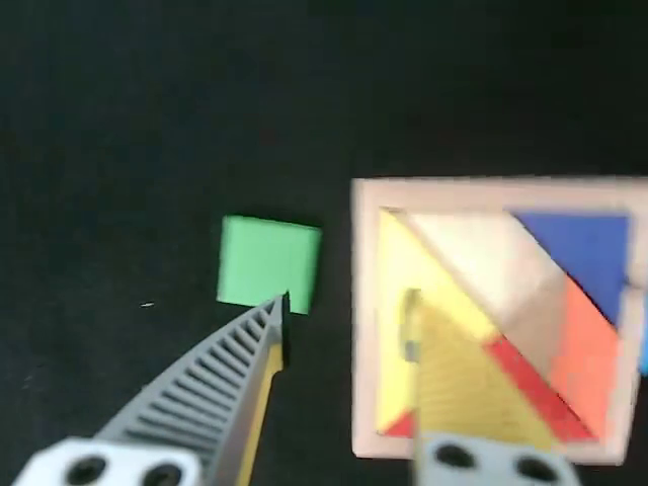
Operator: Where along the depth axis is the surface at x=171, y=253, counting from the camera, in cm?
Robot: 18.7 centimeters
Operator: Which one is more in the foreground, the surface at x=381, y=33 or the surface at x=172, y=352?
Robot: The surface at x=381, y=33
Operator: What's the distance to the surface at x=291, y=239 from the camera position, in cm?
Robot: 18.0 centimeters
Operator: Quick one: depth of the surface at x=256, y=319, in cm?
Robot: 11.5 centimeters
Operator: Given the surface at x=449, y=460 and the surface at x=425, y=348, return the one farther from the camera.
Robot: The surface at x=425, y=348
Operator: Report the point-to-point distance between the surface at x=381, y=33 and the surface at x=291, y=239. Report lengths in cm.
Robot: 8.4 centimeters
